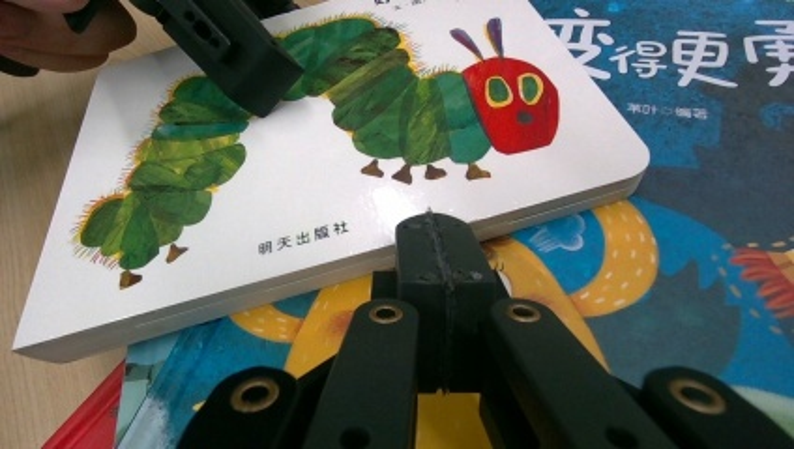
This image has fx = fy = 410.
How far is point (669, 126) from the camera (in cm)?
12.5
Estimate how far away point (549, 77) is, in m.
0.121
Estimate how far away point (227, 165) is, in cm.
12.2
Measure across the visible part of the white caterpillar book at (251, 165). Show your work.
Real span ≈ 16.5 cm
Edges: (51, 224), (581, 69)
Span in the image = √((581 - 51)² + (224 - 69)²) = 552 px
